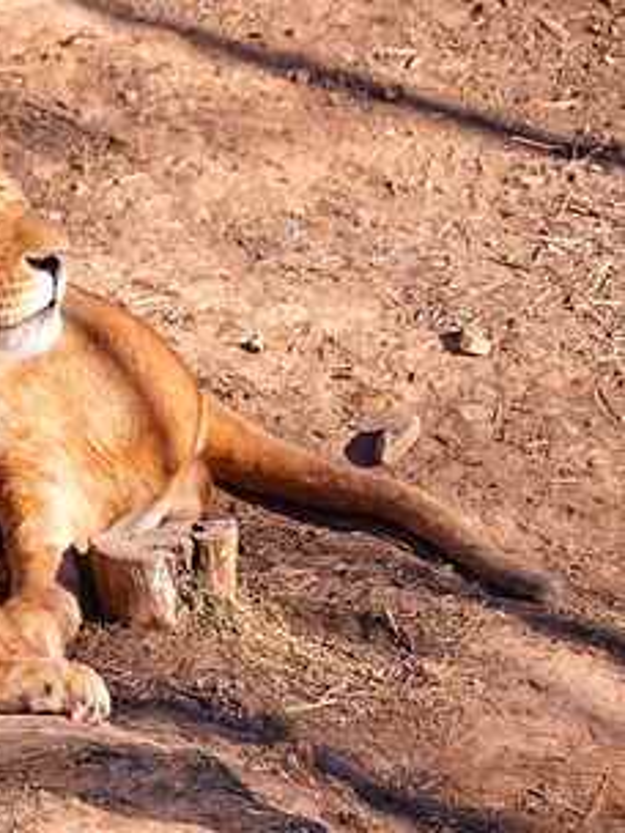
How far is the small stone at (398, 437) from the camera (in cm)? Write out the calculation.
Edge pixels: (420, 416), (376, 460)
True size ≈ 19.7 cm
Size in the image = √((420 − 376)² + (460 − 416)²) = 62 px
Focal length ≈ 4690 px
Distance = focal length × true size ÷ size in the image = 4690 × 19.7 ÷ 62 = 1490.2 cm
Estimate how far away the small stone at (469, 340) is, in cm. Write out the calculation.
Edge pixels: (446, 340), (492, 343)
True size ≈ 15.6 cm
Size in the image = √((492 − 446)² + (343 − 340)²) = 46 px
Distance = focal length × true size ÷ size in the image = 4690 × 15.6 ÷ 46 = 1590.5 cm
